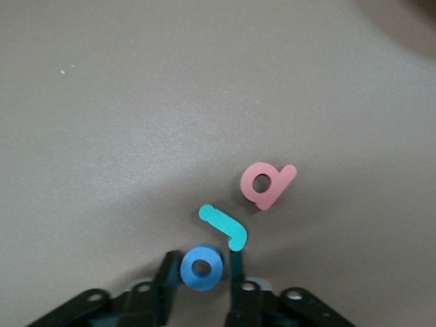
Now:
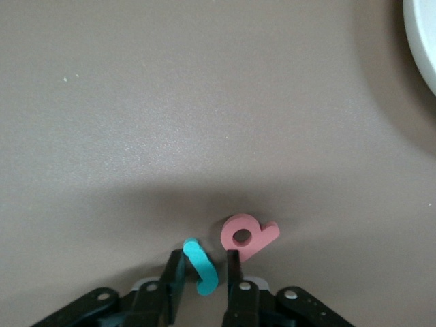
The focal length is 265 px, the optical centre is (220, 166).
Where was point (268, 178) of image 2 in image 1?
[274, 122]
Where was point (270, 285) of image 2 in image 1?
[300, 227]
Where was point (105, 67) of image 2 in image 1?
[97, 52]
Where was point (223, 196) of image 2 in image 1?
[234, 149]
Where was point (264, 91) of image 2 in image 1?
[252, 40]
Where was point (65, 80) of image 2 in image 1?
[62, 72]
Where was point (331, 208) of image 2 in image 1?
[345, 139]
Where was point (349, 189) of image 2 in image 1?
[359, 116]
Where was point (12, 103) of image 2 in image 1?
[21, 104]
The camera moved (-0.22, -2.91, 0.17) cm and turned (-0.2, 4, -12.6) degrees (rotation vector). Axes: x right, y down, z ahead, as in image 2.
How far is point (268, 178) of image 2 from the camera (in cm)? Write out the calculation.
Match in image 1: (274, 122)
Lens distortion: small
Corrected for the turn = (274, 122) rotated by (0.2, -4, 12.6) degrees = (263, 132)
Disparity in y = 132 - 178 = -46 px
Pixels from centre = 132 - 166 = -34 px
Depth = (focal length × move down - pixels from centre × move ahead) / disparity = (265 × (-2.91) - (-34) × 0.17) / (-46) = (-771.15 - (-5.78)) / (-46) = -765.37 / (-46) = 16.6 cm
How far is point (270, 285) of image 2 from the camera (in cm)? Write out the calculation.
Match in image 1: (300, 227)
Lens distortion: small
Corrected for the turn = (300, 227) rotated by (0.2, -4, 12.6) degrees = (266, 239)
Disparity in y = 239 - 285 = -46 px
Pixels from centre = 239 - 166 = 73 px
Depth = (focal length × move down - pixels from centre × move ahead) / disparity = (265 × (-2.91) - 73 × 0.17) / (-46) = (-771.15 - 12.41) / (-46) = -783.56 / (-46) = 17.0 cm
